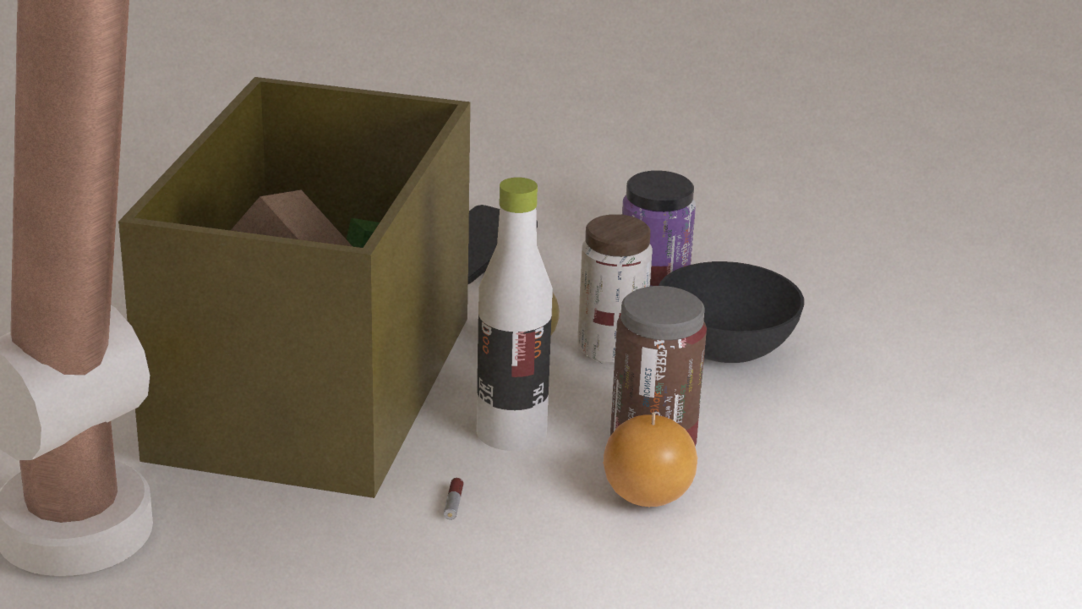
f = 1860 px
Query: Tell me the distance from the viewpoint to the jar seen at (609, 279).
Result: Around 1.63 meters
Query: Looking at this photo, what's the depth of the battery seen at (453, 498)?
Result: Around 1.47 meters
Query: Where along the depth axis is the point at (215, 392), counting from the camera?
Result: Around 1.47 meters
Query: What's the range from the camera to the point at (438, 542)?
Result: Around 1.44 meters
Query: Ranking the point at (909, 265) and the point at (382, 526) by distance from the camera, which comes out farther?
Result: The point at (909, 265)
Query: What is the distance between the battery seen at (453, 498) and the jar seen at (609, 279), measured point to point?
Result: Around 0.27 meters
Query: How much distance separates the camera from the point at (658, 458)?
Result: Around 1.45 meters
